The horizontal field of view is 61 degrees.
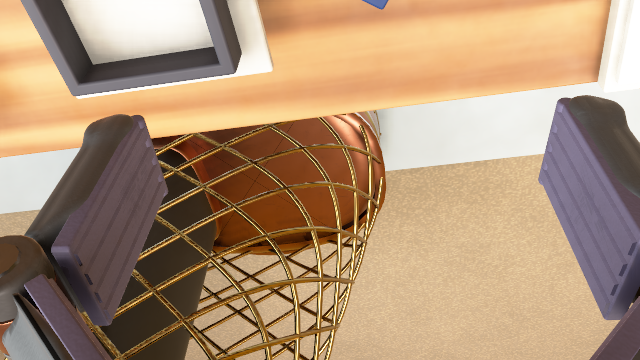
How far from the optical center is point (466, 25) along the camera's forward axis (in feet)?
1.206

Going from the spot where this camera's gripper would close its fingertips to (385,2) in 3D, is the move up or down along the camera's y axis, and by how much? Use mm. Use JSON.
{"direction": "up", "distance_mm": 98}

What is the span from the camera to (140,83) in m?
0.310

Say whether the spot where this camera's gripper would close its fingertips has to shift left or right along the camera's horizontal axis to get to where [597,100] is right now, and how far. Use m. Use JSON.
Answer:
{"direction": "right", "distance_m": 0.054}

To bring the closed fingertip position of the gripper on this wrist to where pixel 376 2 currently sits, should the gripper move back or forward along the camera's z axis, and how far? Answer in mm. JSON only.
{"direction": "forward", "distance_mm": 191}

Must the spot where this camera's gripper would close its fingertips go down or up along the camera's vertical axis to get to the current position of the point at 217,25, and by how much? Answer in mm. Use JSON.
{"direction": "up", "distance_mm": 72}

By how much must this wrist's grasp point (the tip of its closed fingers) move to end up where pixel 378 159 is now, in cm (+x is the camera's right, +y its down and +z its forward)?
(11.4, -3.4, 98.6)

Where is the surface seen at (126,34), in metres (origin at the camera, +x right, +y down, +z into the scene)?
(-0.113, -0.085, 0.318)

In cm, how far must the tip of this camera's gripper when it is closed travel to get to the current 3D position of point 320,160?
102.5

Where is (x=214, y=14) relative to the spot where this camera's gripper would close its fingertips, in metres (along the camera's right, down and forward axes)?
(-0.061, -0.077, 0.146)

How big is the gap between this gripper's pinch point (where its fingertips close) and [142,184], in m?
0.050

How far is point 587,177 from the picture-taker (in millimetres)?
109

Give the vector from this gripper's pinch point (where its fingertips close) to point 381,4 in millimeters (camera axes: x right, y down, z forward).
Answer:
(30, -97, 192)

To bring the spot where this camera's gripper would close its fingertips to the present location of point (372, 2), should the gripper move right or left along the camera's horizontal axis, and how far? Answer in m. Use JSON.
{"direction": "right", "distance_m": 0.025}

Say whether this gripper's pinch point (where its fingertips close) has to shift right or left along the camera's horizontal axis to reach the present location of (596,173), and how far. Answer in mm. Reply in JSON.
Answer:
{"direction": "right", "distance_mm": 47}

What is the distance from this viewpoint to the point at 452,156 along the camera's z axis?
4.562 ft

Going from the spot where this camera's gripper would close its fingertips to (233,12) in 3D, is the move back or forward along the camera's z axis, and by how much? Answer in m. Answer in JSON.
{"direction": "forward", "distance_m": 0.171}
